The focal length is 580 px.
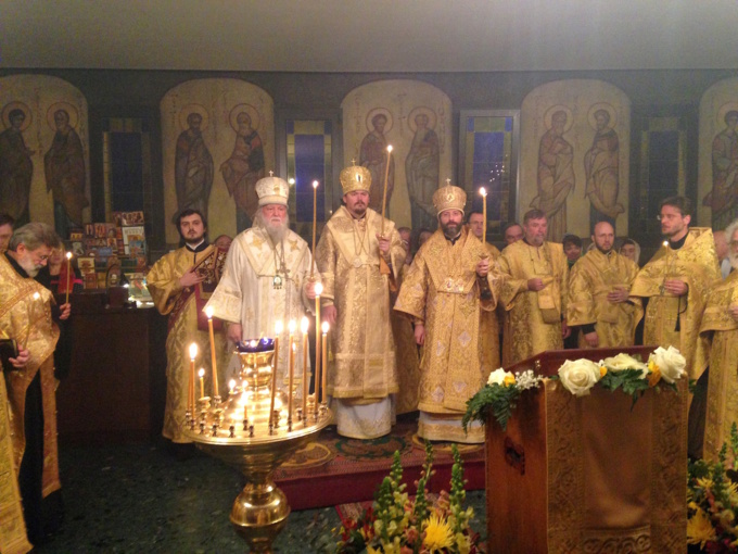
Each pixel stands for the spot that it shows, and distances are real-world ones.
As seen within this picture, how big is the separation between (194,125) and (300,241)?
3866mm

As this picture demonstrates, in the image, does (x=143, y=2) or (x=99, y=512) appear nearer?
(x=99, y=512)

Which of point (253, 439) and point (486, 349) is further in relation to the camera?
point (486, 349)

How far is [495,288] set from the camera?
4711 millimetres

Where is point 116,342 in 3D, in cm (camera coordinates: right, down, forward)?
(-239, 62, 546)

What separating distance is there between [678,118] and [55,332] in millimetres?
8332

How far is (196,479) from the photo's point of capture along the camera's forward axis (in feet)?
14.9

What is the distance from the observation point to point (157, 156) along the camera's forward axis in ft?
25.5

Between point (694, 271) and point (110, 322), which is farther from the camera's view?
point (110, 322)

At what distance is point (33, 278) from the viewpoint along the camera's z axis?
138 inches

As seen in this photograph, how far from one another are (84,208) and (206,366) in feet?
12.9

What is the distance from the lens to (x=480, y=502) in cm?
400

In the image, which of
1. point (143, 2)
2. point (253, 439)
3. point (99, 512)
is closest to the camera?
point (253, 439)

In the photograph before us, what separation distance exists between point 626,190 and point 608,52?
1921 mm

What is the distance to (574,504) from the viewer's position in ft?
7.43

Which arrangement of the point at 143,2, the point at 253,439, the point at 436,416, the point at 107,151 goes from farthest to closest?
the point at 107,151, the point at 143,2, the point at 436,416, the point at 253,439

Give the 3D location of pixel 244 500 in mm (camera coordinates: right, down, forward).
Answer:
(-469, 842, 2182)

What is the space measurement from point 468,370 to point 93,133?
237 inches

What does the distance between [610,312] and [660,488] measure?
3.62 metres

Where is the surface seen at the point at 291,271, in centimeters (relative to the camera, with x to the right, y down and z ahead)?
(-63, -5, 472)

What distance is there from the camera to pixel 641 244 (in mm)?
8250

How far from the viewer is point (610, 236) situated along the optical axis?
19.5 ft

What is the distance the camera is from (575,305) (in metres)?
5.23
